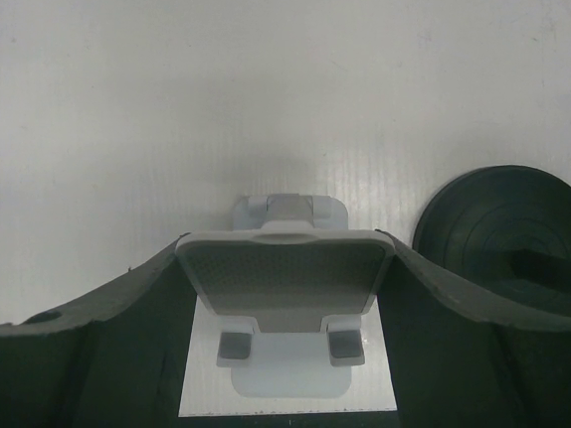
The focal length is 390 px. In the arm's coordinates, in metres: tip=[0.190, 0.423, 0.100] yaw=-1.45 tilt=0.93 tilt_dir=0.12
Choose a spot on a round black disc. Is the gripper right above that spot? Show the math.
Round black disc: pixel (493, 212)
Going straight down, the gripper lands at: (287, 240)
Gap right in the image ≈ 0.118 m
Gap up in the image ≈ 0.011 m
Image right, in the arm's axes = (cos(yaw), sin(yaw)) = (cos(-1.45), sin(-1.45)) = (0.121, -0.993)
Image up, in the arm's axes = (-sin(yaw), cos(yaw)) = (0.993, 0.121)
Move = gap right × image right + gap up × image up = 0.118 × (0.121, -0.993) + 0.011 × (0.993, 0.121) = (0.025, -0.116) m
Target = tip + move = (0.190, 0.423) + (0.025, -0.116) = (0.215, 0.307) m
Distance to move = √(0.025² + (-0.116)²) = 0.119 m
Lined up (within 0.02 m)? 0.119 ≥ 0.02, so no
